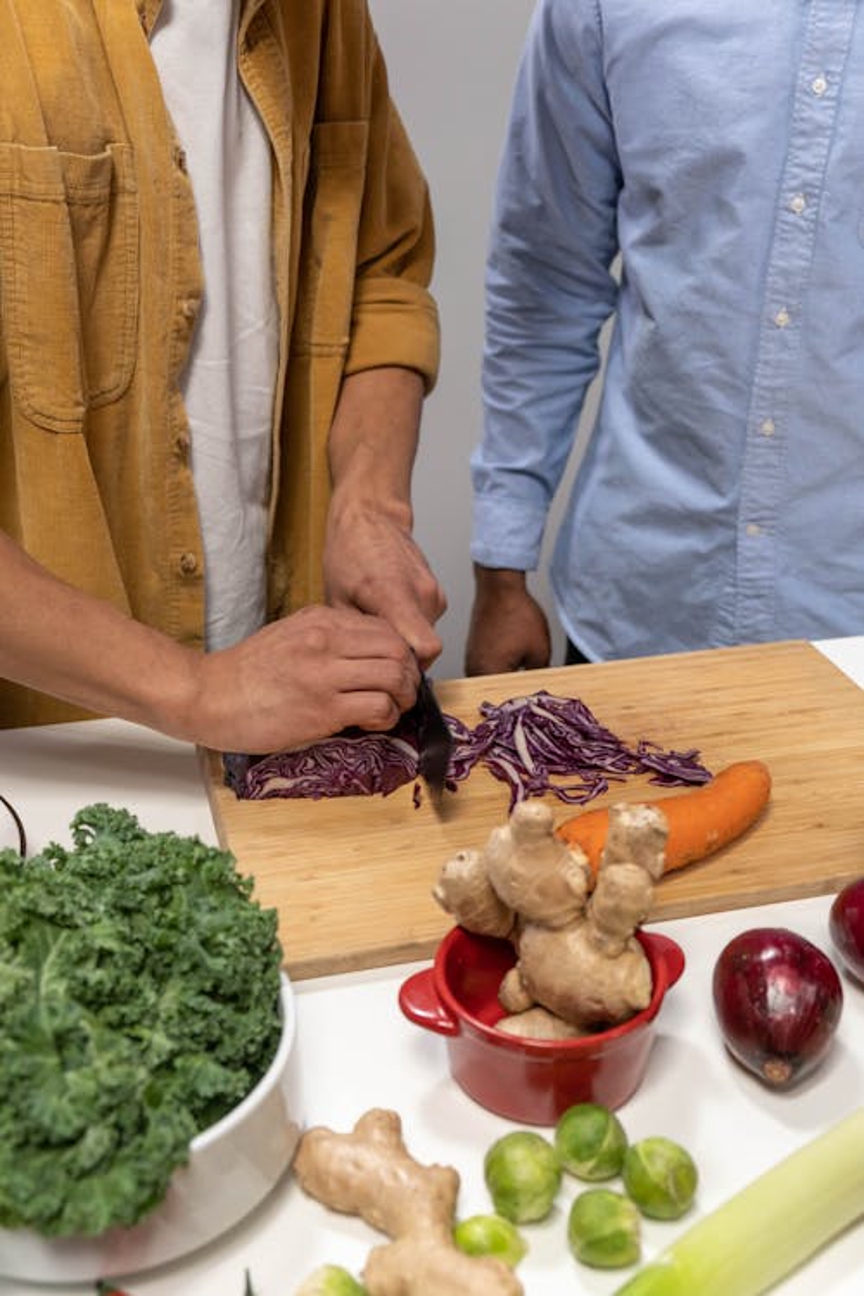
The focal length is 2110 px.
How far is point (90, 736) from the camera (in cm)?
139.5
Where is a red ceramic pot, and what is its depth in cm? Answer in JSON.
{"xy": [520, 1058], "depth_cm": 103.0}
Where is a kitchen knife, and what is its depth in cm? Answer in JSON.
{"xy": [432, 740], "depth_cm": 130.9}
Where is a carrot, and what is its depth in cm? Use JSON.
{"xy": [688, 816], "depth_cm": 123.7}
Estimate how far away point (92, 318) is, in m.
1.391
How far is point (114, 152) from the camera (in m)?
1.356
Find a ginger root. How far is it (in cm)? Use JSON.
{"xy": [564, 916], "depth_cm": 103.4}
